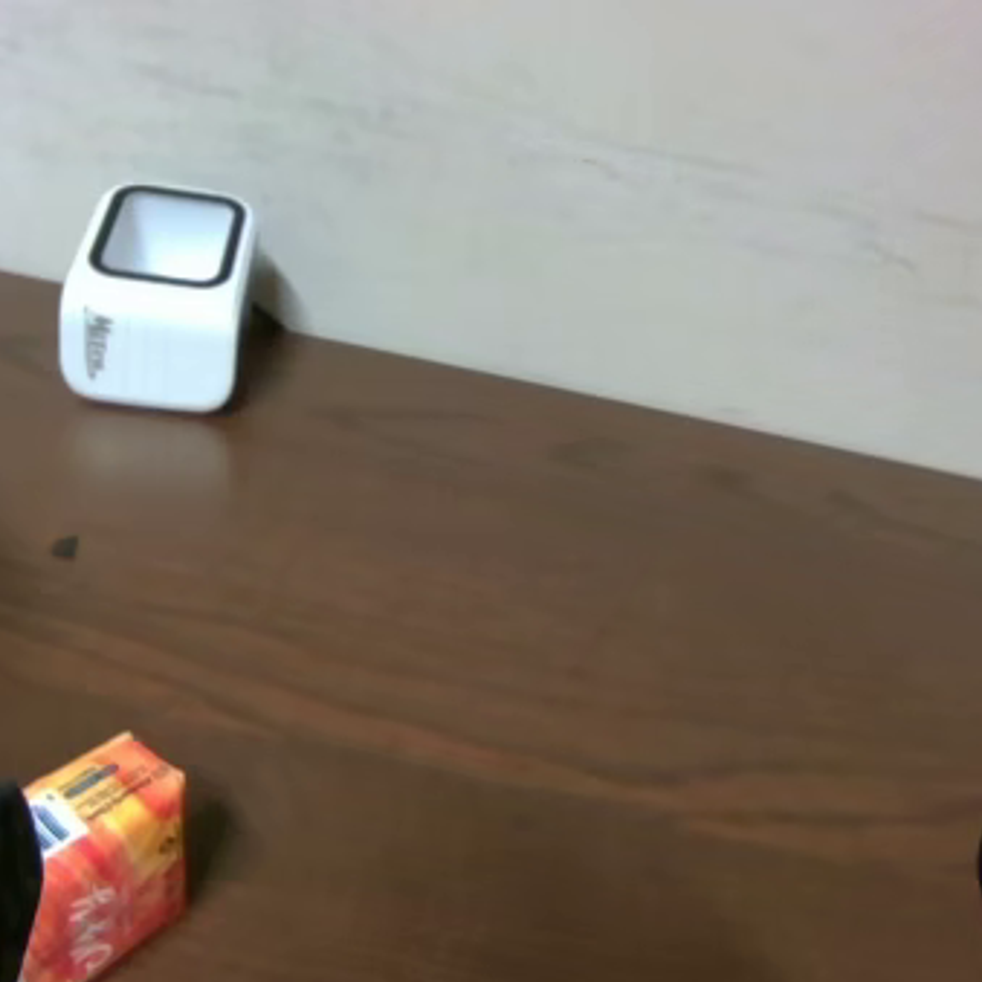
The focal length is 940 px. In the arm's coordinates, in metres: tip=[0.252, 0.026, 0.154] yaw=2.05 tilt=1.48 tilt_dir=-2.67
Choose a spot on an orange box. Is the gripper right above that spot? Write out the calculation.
Orange box: pixel (108, 800)
Spot straight below the gripper: below the picture
Gap right in the picture ≈ -0.078 m
Gap up in the picture ≈ 0.093 m
Picture right, in the arm's axes = (cos(yaw), sin(yaw)) = (cos(2.05), sin(2.05)) = (-0.461, 0.887)
Picture up, in the arm's axes = (-sin(yaw), cos(yaw)) = (-0.887, -0.461)
Move = gap right * picture right + gap up * picture up = -0.078 * (-0.461, 0.887) + 0.093 * (-0.887, -0.461) = (-0.047, -0.112) m
Goal = tip + move = (0.252, 0.026) + (-0.047, -0.112) = (0.205, -0.086) m
Length of the move = sqrt((-0.047)^2 + (-0.112)^2) = 0.121 m
Lined up (within 0.02 m)? 0.121 >= 0.02, so no
